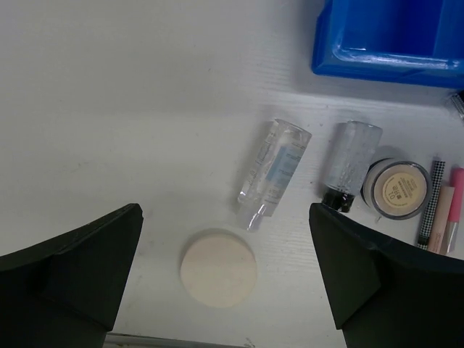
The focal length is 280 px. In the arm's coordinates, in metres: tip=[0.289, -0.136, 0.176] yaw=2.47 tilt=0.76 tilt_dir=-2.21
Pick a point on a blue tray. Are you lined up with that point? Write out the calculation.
Blue tray: pixel (403, 41)
Spot straight below the gripper: (233, 173)
Gap right in the picture ≈ 0.162 m
Gap up in the picture ≈ 0.127 m
Picture right, in the arm's axes = (cos(yaw), sin(yaw)) = (cos(2.47), sin(2.47)) = (-0.783, 0.622)
Picture up, in the arm's axes = (-sin(yaw), cos(yaw)) = (-0.622, -0.783)
Move = gap right * picture right + gap up * picture up = 0.162 * (-0.783, 0.622) + 0.127 * (-0.622, -0.783) = (-0.206, 0.001) m
Goal = tip + move = (0.289, -0.136) + (-0.206, 0.001) = (0.083, -0.135) m
Length of the move = sqrt((-0.206)^2 + 0.001^2) = 0.206 m
Lined up (within 0.02 m)? 0.206 >= 0.02, so no
